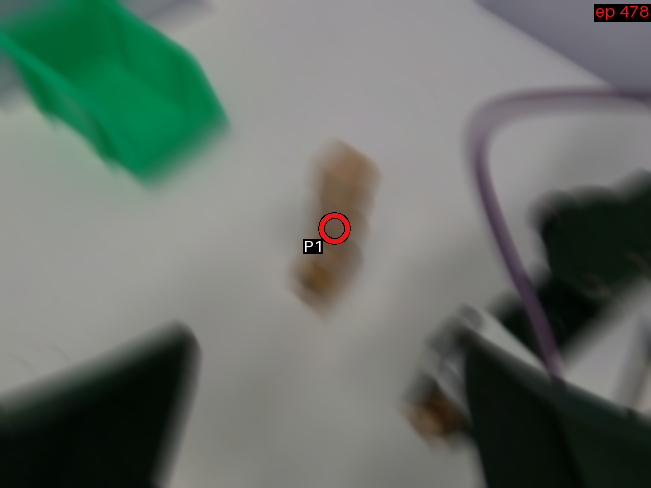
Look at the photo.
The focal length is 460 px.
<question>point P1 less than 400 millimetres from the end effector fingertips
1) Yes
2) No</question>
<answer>1</answer>
